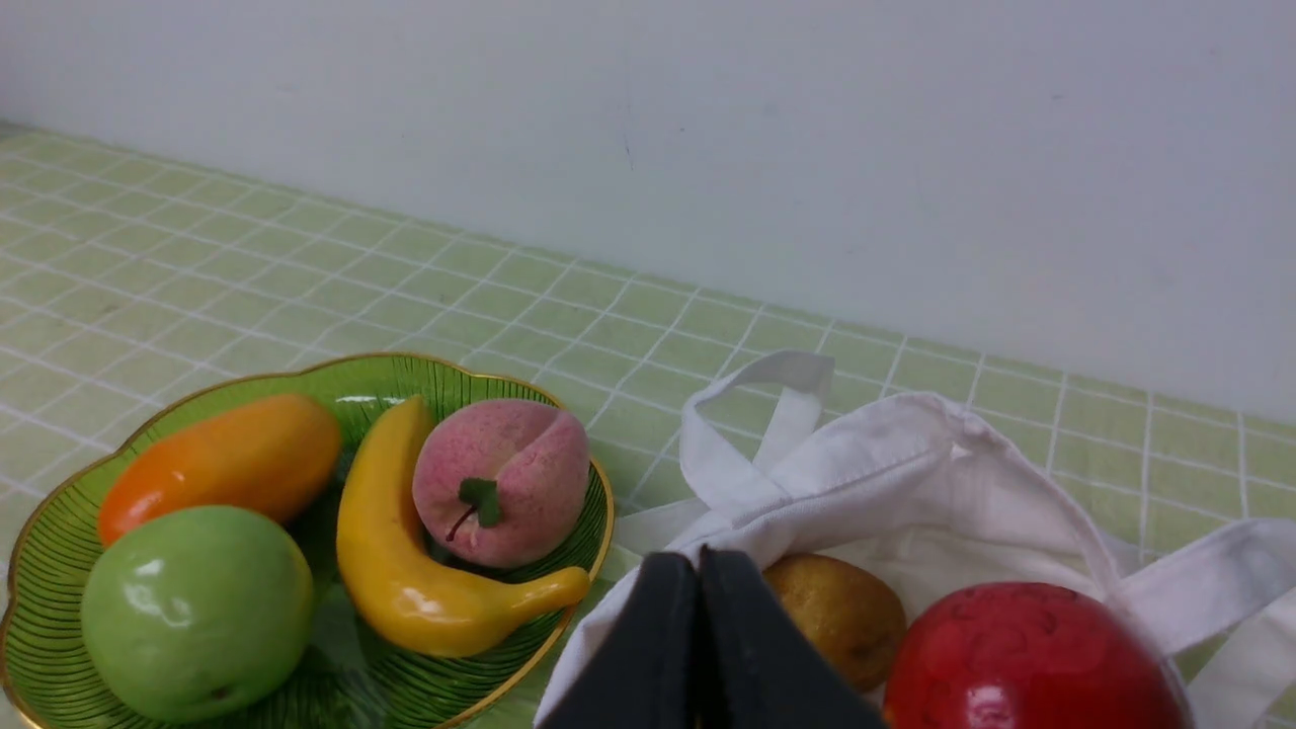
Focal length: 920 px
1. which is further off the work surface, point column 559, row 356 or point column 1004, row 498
point column 1004, row 498
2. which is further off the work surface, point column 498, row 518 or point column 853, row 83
point column 853, row 83
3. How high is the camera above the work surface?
~0.337 m
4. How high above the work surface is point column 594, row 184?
~0.059 m
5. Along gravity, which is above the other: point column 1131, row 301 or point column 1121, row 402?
point column 1131, row 301
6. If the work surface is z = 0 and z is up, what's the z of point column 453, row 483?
~0.066 m
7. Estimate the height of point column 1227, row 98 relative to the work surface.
~0.178 m
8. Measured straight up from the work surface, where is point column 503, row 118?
~0.096 m
